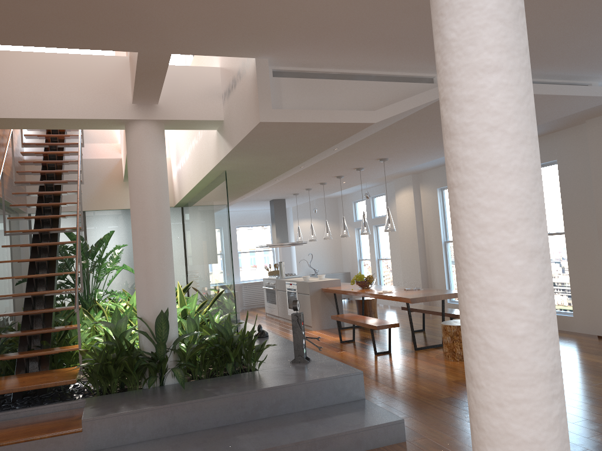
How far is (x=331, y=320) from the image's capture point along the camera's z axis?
29.6 feet

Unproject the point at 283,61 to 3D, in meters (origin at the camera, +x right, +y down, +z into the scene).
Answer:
(-0.13, -1.15, 3.64)

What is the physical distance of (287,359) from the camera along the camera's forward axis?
16.1ft

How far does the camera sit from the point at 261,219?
45.2 feet

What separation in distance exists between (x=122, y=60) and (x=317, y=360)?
122 inches

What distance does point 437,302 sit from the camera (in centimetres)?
992

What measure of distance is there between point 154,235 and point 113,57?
1511 mm

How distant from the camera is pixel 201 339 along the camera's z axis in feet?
14.9

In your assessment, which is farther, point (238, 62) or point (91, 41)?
point (238, 62)

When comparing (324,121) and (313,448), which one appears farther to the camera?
(324,121)

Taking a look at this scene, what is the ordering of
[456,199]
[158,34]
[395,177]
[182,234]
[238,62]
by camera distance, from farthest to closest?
[395,177] > [182,234] > [238,62] > [158,34] > [456,199]

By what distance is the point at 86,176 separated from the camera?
8182mm

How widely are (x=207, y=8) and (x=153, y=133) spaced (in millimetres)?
1821

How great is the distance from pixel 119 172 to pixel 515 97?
842 centimetres

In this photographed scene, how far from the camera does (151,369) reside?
13.6ft

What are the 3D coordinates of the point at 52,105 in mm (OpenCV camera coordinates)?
(-1966, -947, 4127)

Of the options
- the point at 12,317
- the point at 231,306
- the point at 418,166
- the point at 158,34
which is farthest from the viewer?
the point at 418,166

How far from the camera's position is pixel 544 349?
563 mm

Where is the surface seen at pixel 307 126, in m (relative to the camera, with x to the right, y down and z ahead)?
(0.04, -0.71, 3.76)

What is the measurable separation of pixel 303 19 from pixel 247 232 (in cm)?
1095

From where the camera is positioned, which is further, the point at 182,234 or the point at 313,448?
the point at 182,234

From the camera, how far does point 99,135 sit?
8472mm

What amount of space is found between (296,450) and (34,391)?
8.22 feet
